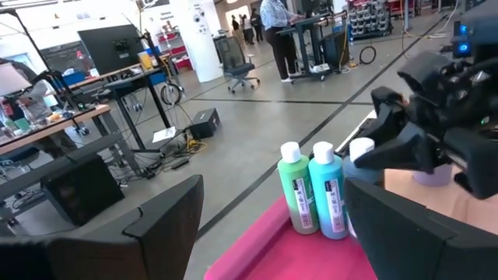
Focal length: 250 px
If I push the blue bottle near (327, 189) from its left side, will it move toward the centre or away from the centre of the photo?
away from the centre
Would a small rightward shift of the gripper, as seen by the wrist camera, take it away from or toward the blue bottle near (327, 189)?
toward
